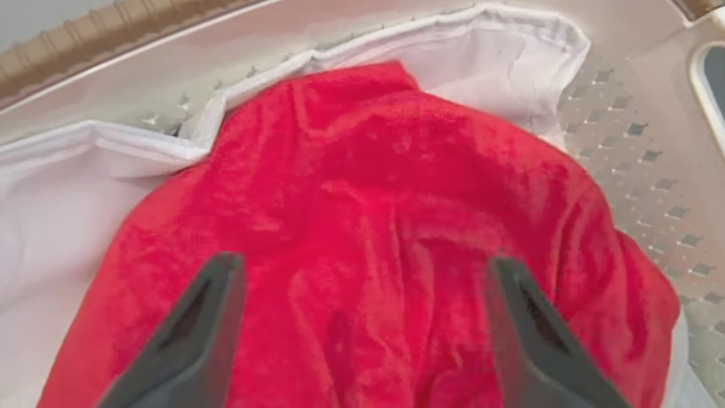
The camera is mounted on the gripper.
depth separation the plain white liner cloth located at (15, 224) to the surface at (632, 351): 0.03 meters
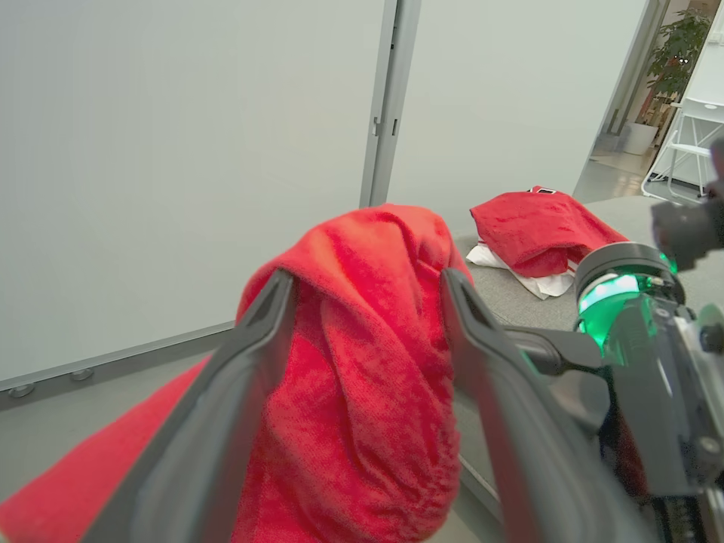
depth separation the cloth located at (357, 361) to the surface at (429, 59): 0.68 meters
